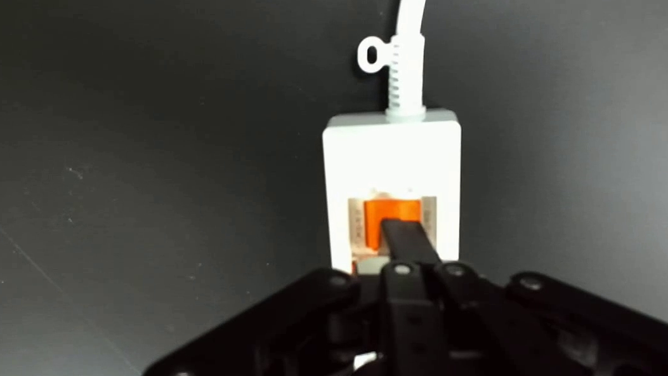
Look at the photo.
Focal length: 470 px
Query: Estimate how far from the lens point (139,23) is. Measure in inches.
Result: About 8.2 in.
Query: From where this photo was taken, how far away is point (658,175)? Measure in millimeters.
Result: About 195 mm.
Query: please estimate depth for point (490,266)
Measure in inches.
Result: About 8.5 in.
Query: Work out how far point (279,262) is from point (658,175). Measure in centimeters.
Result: About 17.0 cm.
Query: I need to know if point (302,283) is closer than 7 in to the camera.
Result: Yes.
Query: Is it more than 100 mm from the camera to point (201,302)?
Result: Yes.
